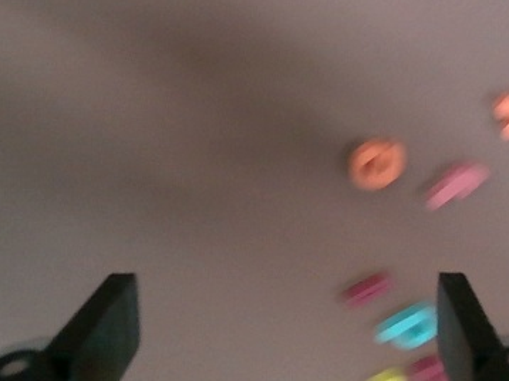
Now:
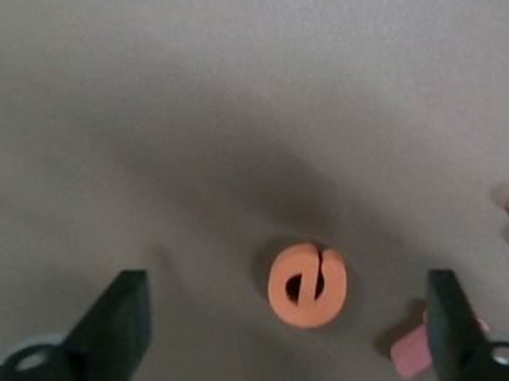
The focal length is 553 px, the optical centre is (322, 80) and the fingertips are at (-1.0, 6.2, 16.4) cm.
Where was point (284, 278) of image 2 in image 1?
[360, 164]
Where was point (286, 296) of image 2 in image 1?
[361, 173]
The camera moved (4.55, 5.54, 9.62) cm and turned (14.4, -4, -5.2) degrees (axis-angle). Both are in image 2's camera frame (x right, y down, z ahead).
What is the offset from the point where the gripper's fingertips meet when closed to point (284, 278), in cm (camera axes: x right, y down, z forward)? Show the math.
Match in image 1: (360, 164)
Lens distortion: small
With the camera's turn undone = (360, 164) rotated by (-14.4, 4, 5.2) degrees = (388, 322)
Shift in x = 388 − 284 = 104 px
Pixels from centre = 388 − 322 = 66 px
Depth = (focal length × move right − pixels from centre × move ahead) ÷ shift = (553 × 4.55 − 66 × 9.62) ÷ 104 = (2516.15 − 634.92) ÷ 104 = 1881.23 ÷ 104 = 18.1 cm
Right of the camera = (x − centre x) × depth ÷ focal length = (284 − 322) × 18.1 ÷ 553 = -1.2 cm
Down from the camera = (y − centre y) × depth ÷ focal length = (278 − 80) × 18.1 ÷ 553 = 6.5 cm
From the fingertips = (right, down, depth) − fingertips = (-1.2, 6.5, 18.1) − (-1.0, 6.2, 16.4) = (-0.2, 0.3, 1.7) cm
Between the fingers? no
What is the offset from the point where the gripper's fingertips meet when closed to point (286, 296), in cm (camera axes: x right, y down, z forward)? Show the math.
Match in image 1: (361, 173)
Lens distortion: small
With the camera's turn undone = (361, 173) rotated by (-14.4, 4, 5.2) degrees = (389, 332)
Shift in x = 389 − 286 = 103 px
Pixels from centre = 389 − 322 = 67 px
Depth = (focal length × move right − pixels from centre × move ahead) ÷ shift = (553 × 4.55 − 67 × 9.62) ÷ 103 = (2516.15 − 644.54) ÷ 103 = 1871.61 ÷ 103 = 18.2 cm
Right of the camera = (x − centre x) × depth ÷ focal length = (286 − 322) × 18.2 ÷ 553 = -1.2 cm
Down from the camera = (y − centre y) × depth ÷ focal length = (296 − 80) × 18.2 ÷ 553 = 7.1 cm
From the fingertips = (right, down, depth) − fingertips = (-1.2, 7.1, 18.2) − (-1.0, 6.2, 16.4) = (-0.2, 0.9, 1.8) cm
Between the fingers? no
